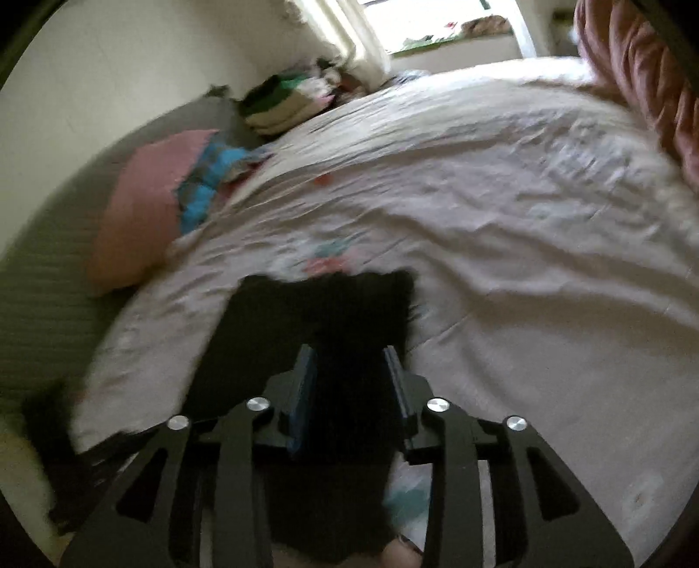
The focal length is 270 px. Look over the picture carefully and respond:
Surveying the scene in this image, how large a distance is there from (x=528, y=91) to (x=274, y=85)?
144.8 centimetres

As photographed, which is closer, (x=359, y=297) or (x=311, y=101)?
(x=359, y=297)

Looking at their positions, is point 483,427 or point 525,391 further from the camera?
point 525,391

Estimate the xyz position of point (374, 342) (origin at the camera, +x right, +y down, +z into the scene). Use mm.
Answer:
(20, 42, 200)

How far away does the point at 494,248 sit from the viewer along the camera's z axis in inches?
8.23

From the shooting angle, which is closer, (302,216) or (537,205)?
(537,205)

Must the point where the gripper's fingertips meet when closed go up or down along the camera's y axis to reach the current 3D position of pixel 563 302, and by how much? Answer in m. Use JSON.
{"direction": "up", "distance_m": 0.026}

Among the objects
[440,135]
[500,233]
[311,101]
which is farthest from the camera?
[311,101]

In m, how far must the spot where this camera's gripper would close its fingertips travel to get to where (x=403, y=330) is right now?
0.087

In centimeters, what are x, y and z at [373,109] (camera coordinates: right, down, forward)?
(10.6, -71.9, 90.7)

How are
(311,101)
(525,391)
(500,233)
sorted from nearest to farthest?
(525,391), (500,233), (311,101)

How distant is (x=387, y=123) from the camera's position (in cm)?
65.0

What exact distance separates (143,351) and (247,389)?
1.362 ft

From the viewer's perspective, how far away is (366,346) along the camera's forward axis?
199 millimetres

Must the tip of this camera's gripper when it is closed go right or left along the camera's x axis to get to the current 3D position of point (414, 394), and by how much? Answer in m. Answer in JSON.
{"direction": "right", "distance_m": 0.022}

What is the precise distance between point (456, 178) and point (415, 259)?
14.9cm

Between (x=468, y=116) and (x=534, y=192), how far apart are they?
0.352m

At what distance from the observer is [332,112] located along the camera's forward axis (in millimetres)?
1260

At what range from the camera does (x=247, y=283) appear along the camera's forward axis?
31.6cm

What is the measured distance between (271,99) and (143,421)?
1761mm

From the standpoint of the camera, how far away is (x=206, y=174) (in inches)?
29.12

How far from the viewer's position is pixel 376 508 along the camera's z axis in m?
0.117

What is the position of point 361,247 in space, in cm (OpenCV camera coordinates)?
(1.6, -4.6, 30.9)

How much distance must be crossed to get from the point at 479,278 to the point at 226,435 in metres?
0.205

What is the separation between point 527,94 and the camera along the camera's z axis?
0.441 m

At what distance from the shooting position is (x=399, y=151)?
0.414 metres

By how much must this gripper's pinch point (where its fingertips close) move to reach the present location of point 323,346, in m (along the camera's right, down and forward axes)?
(-0.020, 0.011, 0.082)
